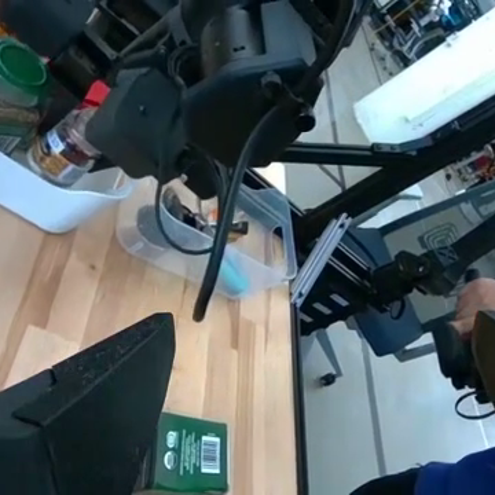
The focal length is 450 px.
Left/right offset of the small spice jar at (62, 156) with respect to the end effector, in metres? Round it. It's 0.18 m to the left.
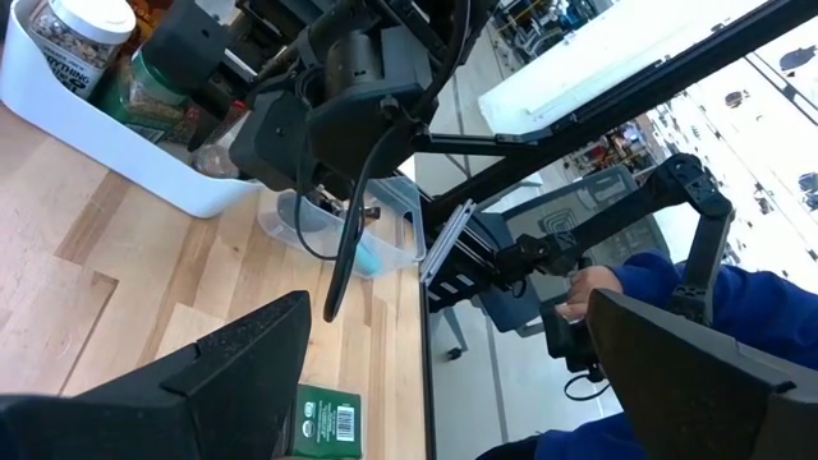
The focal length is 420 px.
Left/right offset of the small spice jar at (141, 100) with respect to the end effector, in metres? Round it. It's 0.21 m to the left.
